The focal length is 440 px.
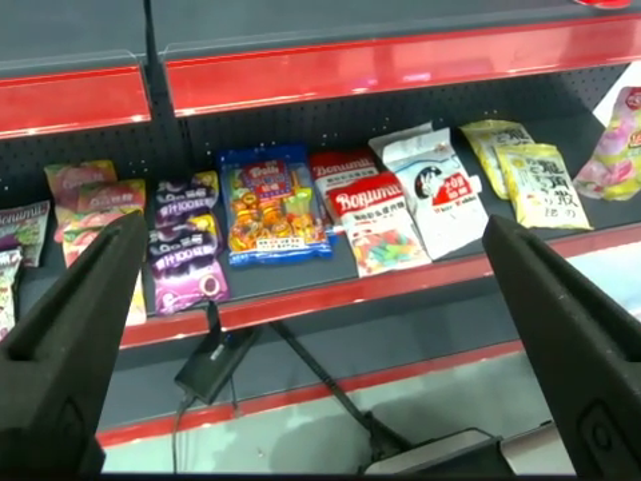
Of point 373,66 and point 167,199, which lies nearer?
point 373,66

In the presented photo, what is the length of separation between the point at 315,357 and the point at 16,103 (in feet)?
2.779

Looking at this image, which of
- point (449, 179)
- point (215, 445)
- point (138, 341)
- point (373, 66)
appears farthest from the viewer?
point (215, 445)

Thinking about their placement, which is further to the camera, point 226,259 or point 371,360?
point 371,360

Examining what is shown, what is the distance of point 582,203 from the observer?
835mm

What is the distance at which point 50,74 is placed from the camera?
0.989 ft

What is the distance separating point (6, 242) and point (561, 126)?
1.092 metres

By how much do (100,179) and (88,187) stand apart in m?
0.025

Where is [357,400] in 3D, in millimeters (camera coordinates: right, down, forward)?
(89, 399, 1082)

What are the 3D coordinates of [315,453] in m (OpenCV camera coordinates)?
(-0.012, 0.500, 1.006)

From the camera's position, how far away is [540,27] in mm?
382

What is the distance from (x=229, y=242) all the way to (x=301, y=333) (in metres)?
0.444

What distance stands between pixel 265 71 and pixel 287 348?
2.610 ft

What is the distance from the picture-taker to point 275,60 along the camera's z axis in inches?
13.28

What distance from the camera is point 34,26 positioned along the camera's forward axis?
33.3 centimetres

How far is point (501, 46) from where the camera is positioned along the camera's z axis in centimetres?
38.2

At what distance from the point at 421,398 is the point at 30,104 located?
1057 millimetres

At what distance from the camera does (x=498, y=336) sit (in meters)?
1.107

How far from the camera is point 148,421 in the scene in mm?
901

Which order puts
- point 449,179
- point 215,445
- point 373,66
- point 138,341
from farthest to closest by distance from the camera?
point 215,445, point 449,179, point 138,341, point 373,66

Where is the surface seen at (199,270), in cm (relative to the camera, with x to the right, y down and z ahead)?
(-18.8, 4.8, 65.9)

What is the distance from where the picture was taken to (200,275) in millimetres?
653
